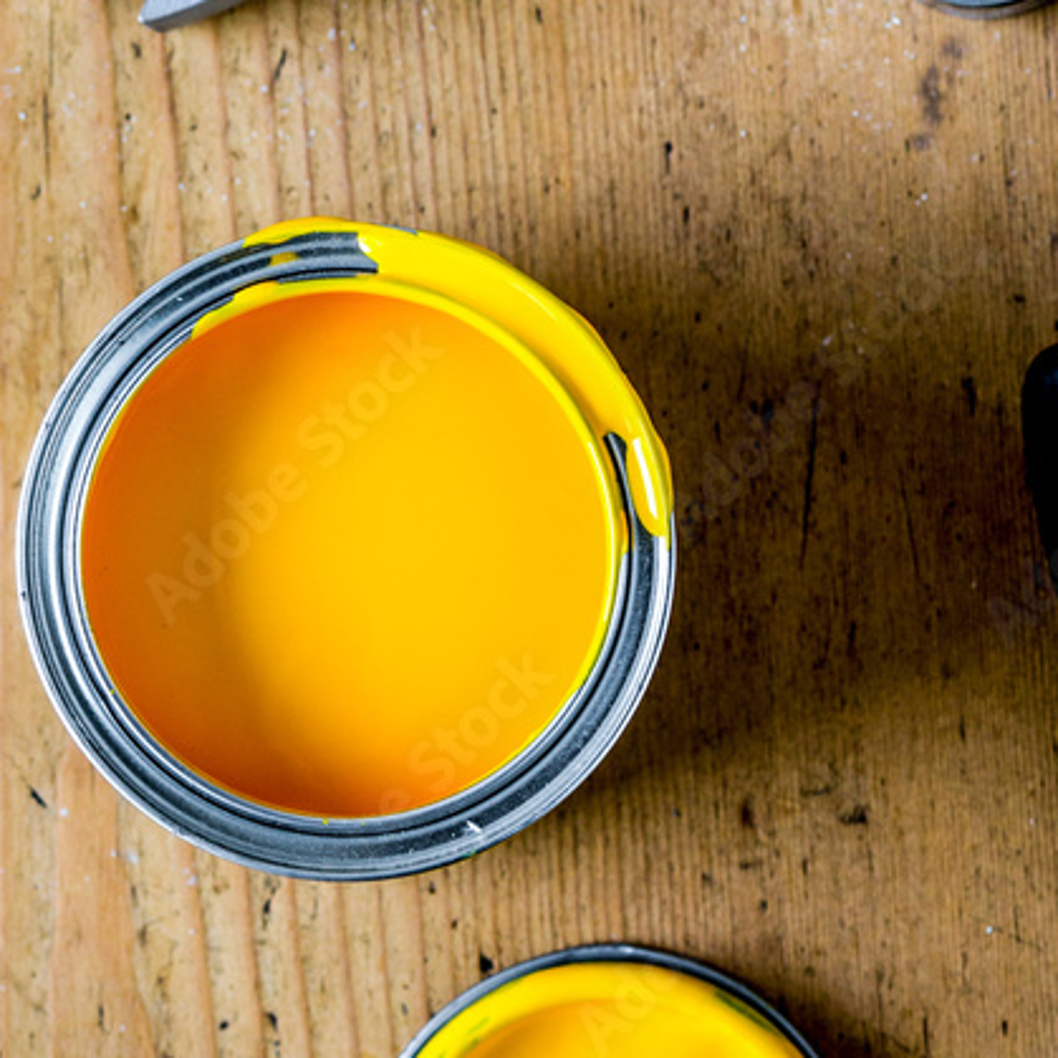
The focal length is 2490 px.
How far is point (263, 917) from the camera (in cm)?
31.0
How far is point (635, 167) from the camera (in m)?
0.310
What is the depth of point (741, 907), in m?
0.309
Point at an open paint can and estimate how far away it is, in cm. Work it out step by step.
Pixel: (347, 549)
Opposite edges: (44, 675), (650, 427)
Size in pixels = √((650 - 44)² + (675 - 427)²) = 655 px
Real size ≈ 7.6 cm
Distance = focal length × real size / size in pixels = 2490 × 7.6 / 655 = 28.9 cm
